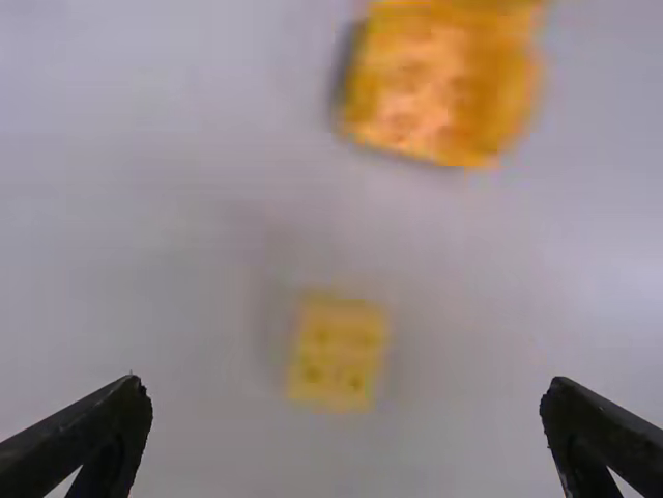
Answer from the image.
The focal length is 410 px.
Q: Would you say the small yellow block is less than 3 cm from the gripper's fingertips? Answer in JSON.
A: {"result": false}
